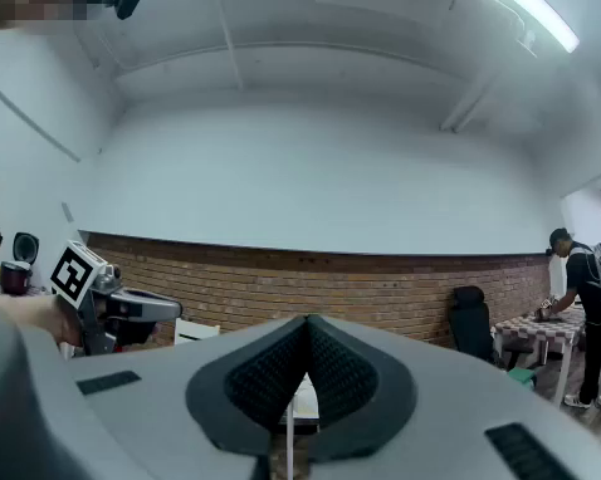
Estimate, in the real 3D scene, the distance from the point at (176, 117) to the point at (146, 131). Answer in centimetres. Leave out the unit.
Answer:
37.6
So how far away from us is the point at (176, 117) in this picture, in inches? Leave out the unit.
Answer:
61.6
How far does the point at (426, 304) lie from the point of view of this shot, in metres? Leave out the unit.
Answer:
1.320
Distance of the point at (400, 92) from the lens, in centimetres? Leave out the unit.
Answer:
153.2
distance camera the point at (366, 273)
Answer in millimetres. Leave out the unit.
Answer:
1383
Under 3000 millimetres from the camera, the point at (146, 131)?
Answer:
Yes.
